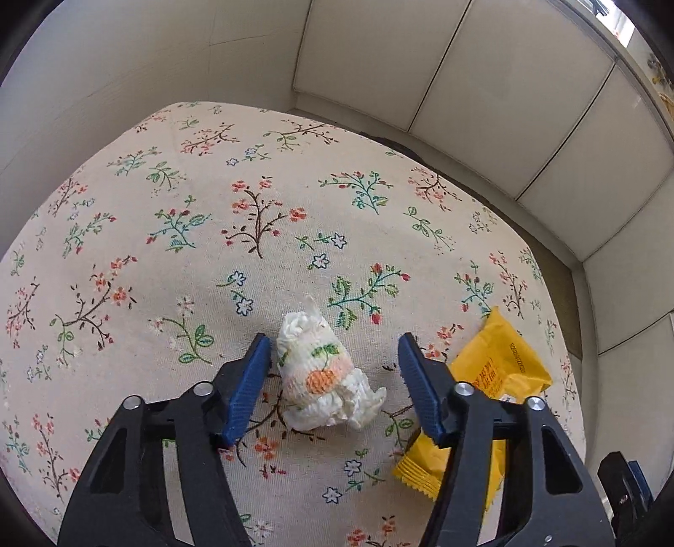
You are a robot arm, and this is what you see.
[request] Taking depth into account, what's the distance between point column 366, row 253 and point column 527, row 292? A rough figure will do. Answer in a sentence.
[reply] The distance separating point column 366, row 253 and point column 527, row 292 is roughly 16 centimeters.
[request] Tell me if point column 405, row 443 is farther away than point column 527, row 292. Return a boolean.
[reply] false
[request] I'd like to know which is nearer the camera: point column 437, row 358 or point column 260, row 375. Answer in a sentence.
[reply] Of point column 437, row 358 and point column 260, row 375, the one in front from the camera's view is point column 260, row 375.
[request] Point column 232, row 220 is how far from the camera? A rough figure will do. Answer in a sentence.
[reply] The distance between the camera and point column 232, row 220 comes out to 14 centimeters.
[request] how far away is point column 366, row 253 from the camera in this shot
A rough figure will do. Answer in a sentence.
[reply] Point column 366, row 253 has a depth from the camera of 15 centimeters.
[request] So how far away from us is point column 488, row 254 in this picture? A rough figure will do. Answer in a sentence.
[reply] From the viewpoint of this photo, point column 488, row 254 is 19 centimeters away.
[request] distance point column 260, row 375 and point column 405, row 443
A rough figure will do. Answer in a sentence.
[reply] Measured in 3D, the distance from point column 260, row 375 to point column 405, row 443 is 8 centimeters.
